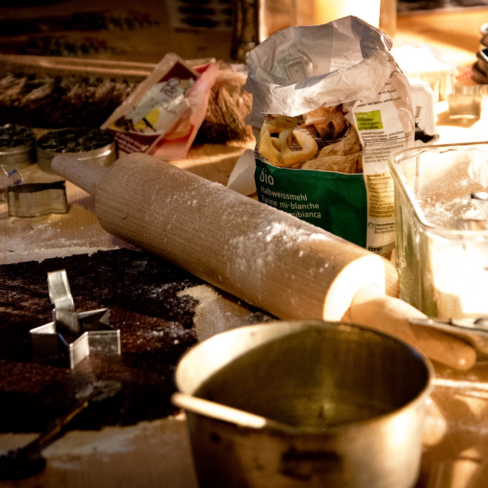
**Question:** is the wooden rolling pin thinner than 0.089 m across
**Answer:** Yes

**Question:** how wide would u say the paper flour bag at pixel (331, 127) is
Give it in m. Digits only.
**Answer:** 0.123

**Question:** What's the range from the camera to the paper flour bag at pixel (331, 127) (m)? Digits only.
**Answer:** 0.818

